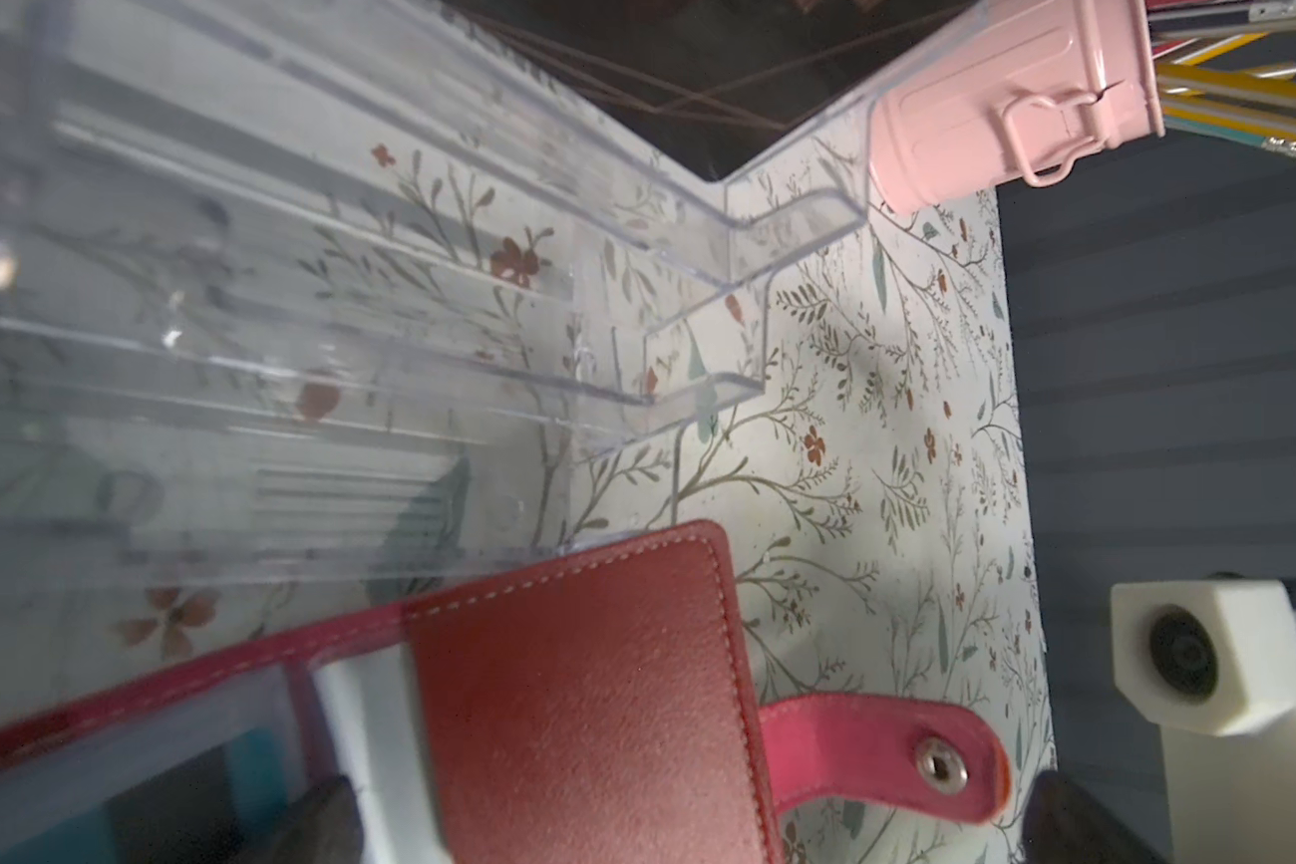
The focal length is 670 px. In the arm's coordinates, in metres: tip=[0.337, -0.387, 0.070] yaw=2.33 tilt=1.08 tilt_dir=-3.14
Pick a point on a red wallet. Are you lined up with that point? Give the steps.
Red wallet: at (617, 773)
Where the gripper would land if it went straight down: (549, 786)
Error right in the picture ≈ 0.011 m
Error up in the picture ≈ 0.000 m
Picture right, in the arm's axes = (cos(yaw), sin(yaw)) = (cos(2.33), sin(2.33)) = (-0.688, 0.725)
Picture up, in the arm's axes = (-sin(yaw), cos(yaw)) = (-0.725, -0.688)
Move = error right × picture right + error up × picture up = 0.011 × (-0.688, 0.725) + 0.000 × (-0.725, -0.688) = (-0.008, 0.008) m
Target = tip + move = (0.337, -0.387) + (-0.008, 0.008) = (0.329, -0.379) m
Distance to move = √((-0.008)² + 0.008²) = 0.011 m
Lined up (within 0.02 m)? 0.011 < 0.02, so yes
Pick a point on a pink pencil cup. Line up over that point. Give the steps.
Pink pencil cup: at (1042, 93)
Where the gripper would land if it went straight down: (549, 786)
Error right in the picture ≈ 0.196 m
Error up in the picture ≈ 0.217 m
Picture right, in the arm's axes = (cos(yaw), sin(yaw)) = (cos(2.33), sin(2.33)) = (-0.688, 0.725)
Picture up, in the arm's axes = (-sin(yaw), cos(yaw)) = (-0.725, -0.688)
Move = error right × picture right + error up × picture up = 0.196 × (-0.688, 0.725) + 0.217 × (-0.725, -0.688) = (-0.292, -0.007) m
Target = tip + move = (0.337, -0.387) + (-0.292, -0.007) = (0.045, -0.394) m
Distance to move = √((-0.292)² + (-0.007)²) = 0.292 m
Lined up before the move (within 0.02 m)? 0.292 ≥ 0.02, so no
